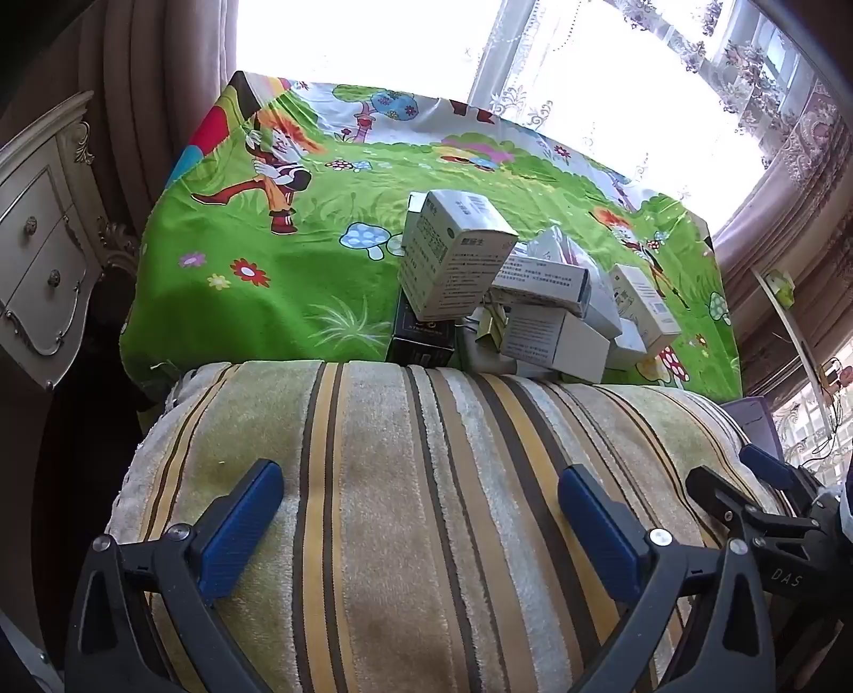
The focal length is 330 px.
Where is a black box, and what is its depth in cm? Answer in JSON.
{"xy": [425, 345], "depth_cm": 19.4}
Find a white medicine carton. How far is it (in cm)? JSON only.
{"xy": [460, 241], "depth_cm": 14.8}
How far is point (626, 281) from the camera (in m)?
0.287
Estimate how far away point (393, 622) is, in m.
0.072
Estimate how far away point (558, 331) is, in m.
0.180
